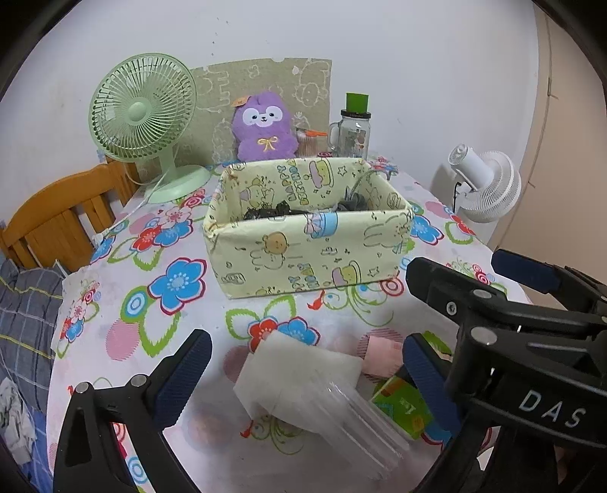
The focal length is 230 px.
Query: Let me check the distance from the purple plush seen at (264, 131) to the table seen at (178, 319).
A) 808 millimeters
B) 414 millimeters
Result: B
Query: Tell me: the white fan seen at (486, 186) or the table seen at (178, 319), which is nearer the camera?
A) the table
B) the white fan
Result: A
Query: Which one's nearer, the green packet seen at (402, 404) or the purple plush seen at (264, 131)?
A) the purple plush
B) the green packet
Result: B
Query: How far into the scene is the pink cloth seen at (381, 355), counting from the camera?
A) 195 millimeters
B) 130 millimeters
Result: A
